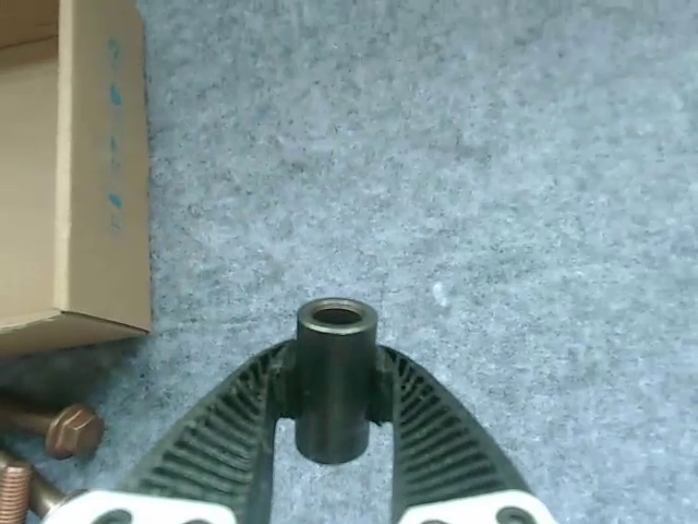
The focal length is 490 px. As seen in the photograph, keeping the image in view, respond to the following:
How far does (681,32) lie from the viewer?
207 millimetres

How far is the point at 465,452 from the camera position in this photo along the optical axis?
3.46 inches

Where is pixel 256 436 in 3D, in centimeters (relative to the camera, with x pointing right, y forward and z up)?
(-1.9, 9.1, -3.2)

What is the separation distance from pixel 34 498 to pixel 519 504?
0.573ft

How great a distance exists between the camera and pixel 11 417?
0.18m

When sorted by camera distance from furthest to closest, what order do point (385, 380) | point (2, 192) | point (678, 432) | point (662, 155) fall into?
1. point (2, 192)
2. point (662, 155)
3. point (678, 432)
4. point (385, 380)

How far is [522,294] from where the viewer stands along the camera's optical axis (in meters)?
0.18

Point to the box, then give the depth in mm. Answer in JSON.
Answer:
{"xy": [98, 218], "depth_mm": 169}

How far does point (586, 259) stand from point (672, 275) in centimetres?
3.1

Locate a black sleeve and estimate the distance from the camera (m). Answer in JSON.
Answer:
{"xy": [333, 382], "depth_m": 0.109}

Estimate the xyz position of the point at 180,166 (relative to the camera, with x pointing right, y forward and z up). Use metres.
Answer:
(-0.078, 0.213, 0.041)

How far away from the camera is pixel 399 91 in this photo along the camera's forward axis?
21.1 cm

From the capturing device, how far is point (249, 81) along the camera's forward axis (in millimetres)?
220

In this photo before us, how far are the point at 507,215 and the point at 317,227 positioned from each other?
75 mm

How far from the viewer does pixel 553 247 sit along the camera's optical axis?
188mm

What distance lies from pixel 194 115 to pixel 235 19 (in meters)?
0.05

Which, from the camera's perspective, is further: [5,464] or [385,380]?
[5,464]

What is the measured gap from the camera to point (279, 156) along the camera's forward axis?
0.21 metres

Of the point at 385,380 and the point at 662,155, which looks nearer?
the point at 385,380
